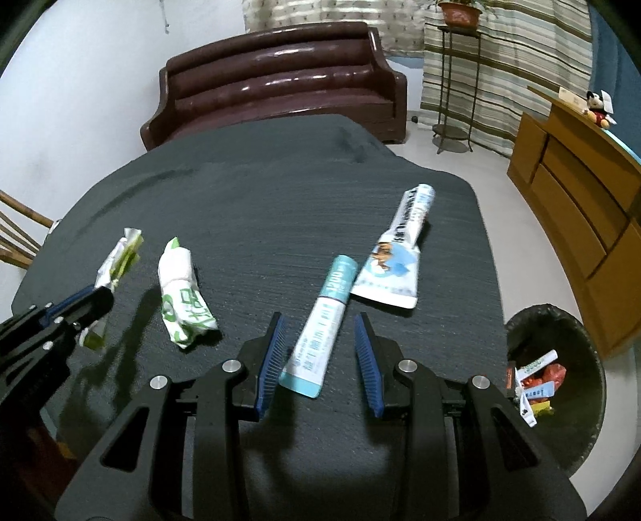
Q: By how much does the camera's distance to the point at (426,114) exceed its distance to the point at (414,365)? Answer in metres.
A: 1.535
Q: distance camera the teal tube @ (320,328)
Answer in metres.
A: 0.132
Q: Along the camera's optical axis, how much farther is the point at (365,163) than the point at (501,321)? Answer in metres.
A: 0.138
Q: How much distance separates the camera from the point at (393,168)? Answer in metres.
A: 0.252
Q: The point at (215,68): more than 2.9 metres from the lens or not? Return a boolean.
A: false
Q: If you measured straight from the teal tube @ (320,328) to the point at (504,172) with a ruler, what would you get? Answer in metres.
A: 1.759
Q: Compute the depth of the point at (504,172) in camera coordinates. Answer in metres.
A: 1.238
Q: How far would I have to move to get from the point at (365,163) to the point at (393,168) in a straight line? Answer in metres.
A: 0.032
